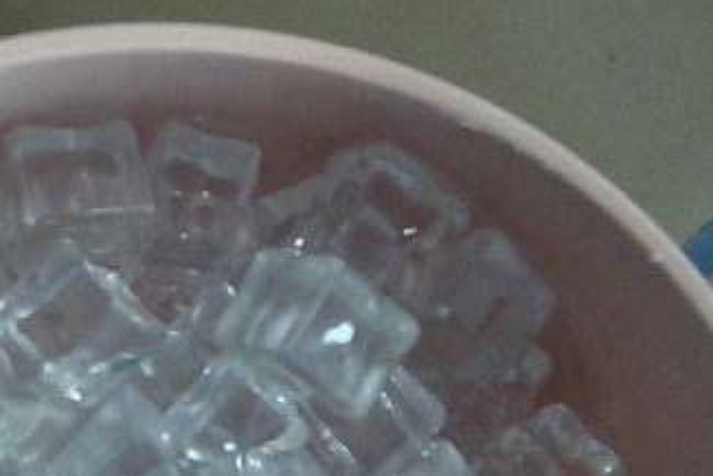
What's the distance from my viewpoint to the ice at 306,308 (millimeters)? Digits only. 165
Next: overall length of the ice at 306,308. Answer in millimeters. Digits only. 29
I'm about to grab the ice at 306,308. How wide is it (millimeters)? Digits only. 18
